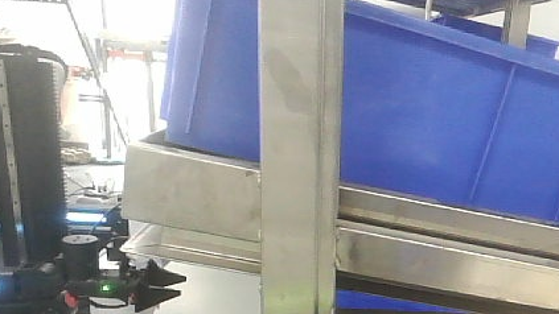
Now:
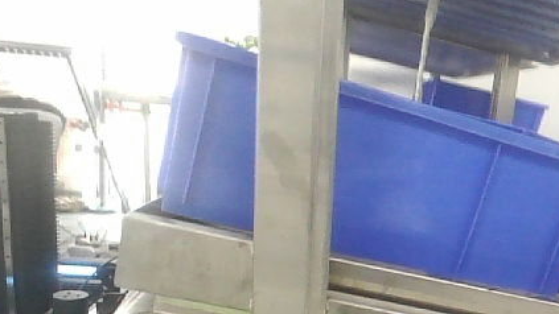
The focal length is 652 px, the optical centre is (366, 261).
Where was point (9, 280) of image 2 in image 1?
[19, 226]
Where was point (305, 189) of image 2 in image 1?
[312, 111]
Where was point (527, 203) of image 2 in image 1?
[543, 128]
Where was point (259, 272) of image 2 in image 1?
[267, 200]
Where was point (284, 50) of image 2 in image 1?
out of view
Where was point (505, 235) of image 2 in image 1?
[519, 162]
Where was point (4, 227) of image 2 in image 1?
[10, 173]
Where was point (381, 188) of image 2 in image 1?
[390, 114]
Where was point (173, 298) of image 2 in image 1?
[181, 230]
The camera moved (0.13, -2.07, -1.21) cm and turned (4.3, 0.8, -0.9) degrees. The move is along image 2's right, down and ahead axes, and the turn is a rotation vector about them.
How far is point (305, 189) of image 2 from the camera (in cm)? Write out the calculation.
In image 1: (312, 111)
Lens distortion: small
Corrected for the turn = (312, 111) rotated by (-4.3, -0.8, 0.9) degrees = (306, 161)
Disparity in y = 161 − 189 = -28 px
Pixels from centre = 161 − 261 = -100 px
Depth = (focal length × move down − pixels from centre × move ahead) / disparity = (652 × (-2.07) − (-100) × (-1.21)) / (-28) = (-1349.64 − 121) / (-28) = -1470.64 / (-28) = 52.5 cm
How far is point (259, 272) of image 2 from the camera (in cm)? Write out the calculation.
In image 1: (267, 200)
Lens distortion: small
Corrected for the turn = (267, 200) rotated by (-4.3, -0.8, 0.9) degrees = (259, 247)
Disparity in y = 247 − 272 = -25 px
Pixels from centre = 247 − 261 = -14 px
Depth = (focal length × move down − pixels from centre × move ahead) / disparity = (652 × (-2.07) − (-14) × (-1.21)) / (-25) = (-1349.64 − 16.94) / (-25) = -1366.58 / (-25) = 54.7 cm
